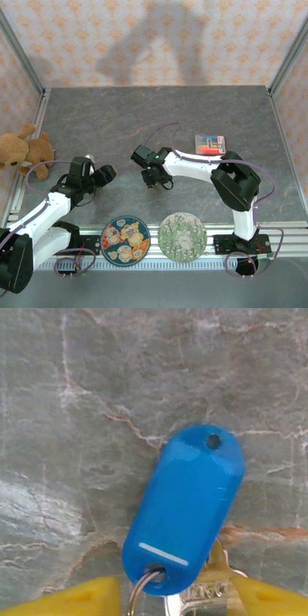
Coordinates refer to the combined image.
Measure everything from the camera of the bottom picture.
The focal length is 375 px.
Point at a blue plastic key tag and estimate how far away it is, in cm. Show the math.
Location: (187, 504)
Edge pixels: (147, 592), (219, 428)
Apparent size = √((219 − 147)² + (592 − 428)²) = 179 px
Actual size ≈ 4.8 cm
Depth = focal length × actual size / apparent size = 375 × 4.8 / 179 = 10.1 cm
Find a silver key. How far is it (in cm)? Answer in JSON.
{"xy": [203, 603], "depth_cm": 10.9}
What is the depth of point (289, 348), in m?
0.093
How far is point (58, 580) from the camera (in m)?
0.110
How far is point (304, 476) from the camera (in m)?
0.101
